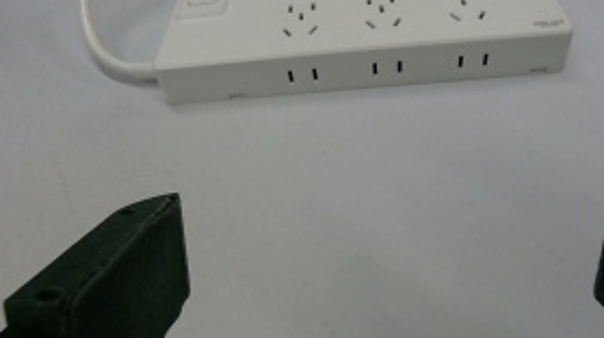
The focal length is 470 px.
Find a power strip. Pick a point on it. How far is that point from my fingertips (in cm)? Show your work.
Where the fingertips would meet: pixel (385, 209), depth ~ 11.2 cm
Power strip: pixel (451, 18), depth ~ 24.3 cm
Ahead = object depth - fingertip depth = 24.3 - 11.2 = 13.1 cm
Right of the fingertips ~ 4.5 cm
Down from the fingertips ~ -9.1 cm
Distance = sqrt(ahead**2 + right**2 + down**2) = sqrt(13.1**2 + 4.5**2 + (-9.1)**2) = 16.6 cm
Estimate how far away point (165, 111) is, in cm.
25.4
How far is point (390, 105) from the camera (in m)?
0.24
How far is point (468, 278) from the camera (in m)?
0.18
